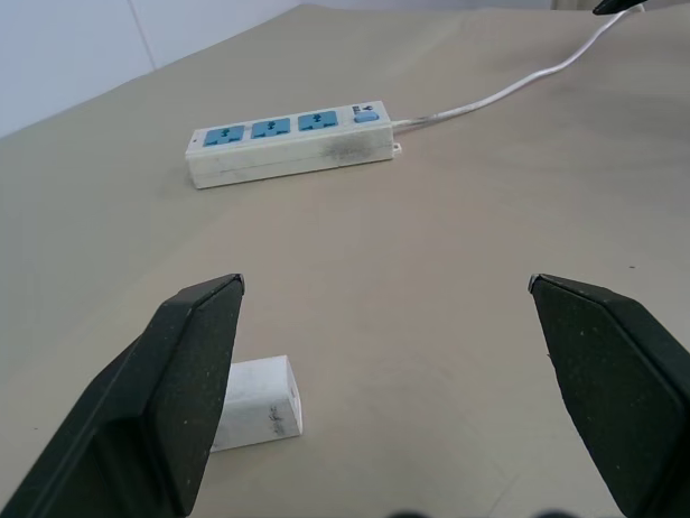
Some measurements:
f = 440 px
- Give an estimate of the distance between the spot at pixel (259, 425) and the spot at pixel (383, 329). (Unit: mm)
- ~81 mm.
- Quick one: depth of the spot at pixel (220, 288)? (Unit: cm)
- ~9.1 cm.
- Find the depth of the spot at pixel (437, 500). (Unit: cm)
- ~16.7 cm.
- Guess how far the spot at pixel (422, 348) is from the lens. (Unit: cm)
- ~22.0 cm.
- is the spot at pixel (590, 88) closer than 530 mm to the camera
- Yes.
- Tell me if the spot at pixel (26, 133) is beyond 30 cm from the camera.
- Yes.
